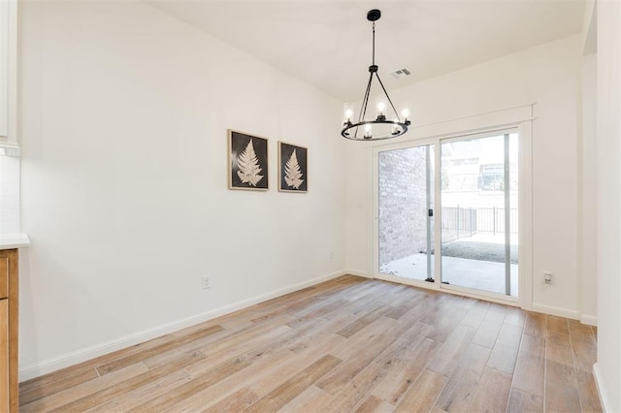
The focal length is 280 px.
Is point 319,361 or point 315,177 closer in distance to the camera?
point 319,361

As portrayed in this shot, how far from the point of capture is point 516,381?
181 centimetres

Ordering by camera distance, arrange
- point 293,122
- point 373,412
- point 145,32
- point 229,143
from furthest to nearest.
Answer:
point 293,122 > point 229,143 > point 145,32 > point 373,412

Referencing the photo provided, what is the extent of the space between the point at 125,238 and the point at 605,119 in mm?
3297

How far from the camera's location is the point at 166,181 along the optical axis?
2.50 m

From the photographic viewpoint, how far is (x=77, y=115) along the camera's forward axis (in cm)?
205

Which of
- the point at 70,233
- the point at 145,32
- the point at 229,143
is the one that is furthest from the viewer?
the point at 229,143

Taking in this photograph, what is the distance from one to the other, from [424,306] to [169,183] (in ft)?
9.63

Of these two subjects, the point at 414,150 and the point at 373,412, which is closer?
the point at 373,412

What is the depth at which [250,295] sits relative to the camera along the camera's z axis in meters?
3.18

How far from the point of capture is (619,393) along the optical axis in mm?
1271

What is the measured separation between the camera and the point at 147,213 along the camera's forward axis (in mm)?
2385

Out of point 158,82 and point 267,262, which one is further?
point 267,262

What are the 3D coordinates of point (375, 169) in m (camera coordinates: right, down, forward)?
(1.01, -0.59, 4.39)

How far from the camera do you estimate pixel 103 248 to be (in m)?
2.16

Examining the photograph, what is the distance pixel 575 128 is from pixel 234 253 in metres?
3.71

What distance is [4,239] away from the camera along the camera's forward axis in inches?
57.9

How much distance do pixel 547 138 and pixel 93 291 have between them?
445 centimetres

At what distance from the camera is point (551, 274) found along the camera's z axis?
2936mm

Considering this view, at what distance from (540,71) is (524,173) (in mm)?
1089

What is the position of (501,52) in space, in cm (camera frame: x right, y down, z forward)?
(216, -174, 316)

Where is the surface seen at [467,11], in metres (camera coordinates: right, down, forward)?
(1.40, -1.74, 2.49)

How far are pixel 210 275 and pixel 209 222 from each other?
0.54 metres
